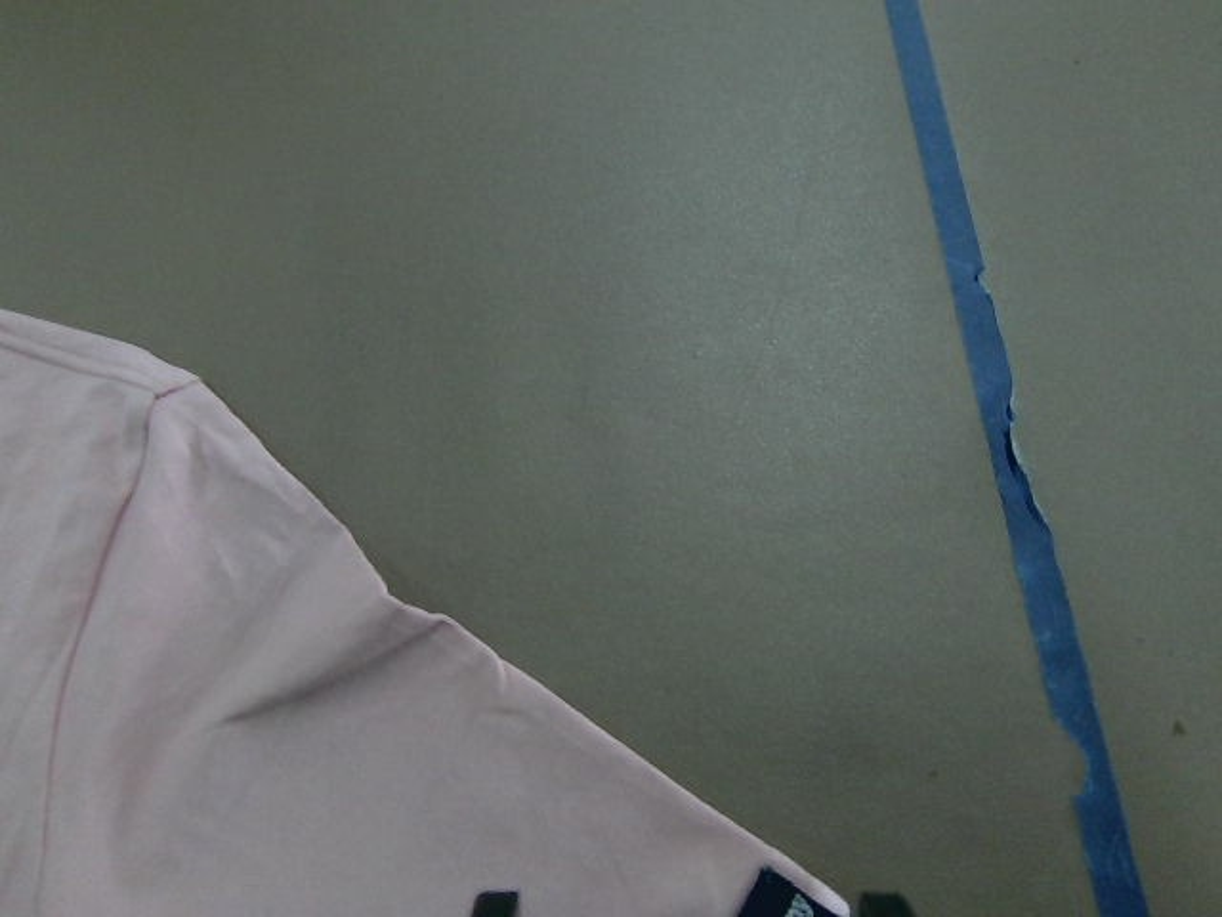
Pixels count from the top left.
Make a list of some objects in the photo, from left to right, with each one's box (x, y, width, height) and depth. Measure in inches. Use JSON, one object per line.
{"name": "light pink shirt", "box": [0, 309, 848, 608], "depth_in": 8.6}
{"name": "blue tape", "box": [886, 0, 262, 917], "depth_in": 7.4}

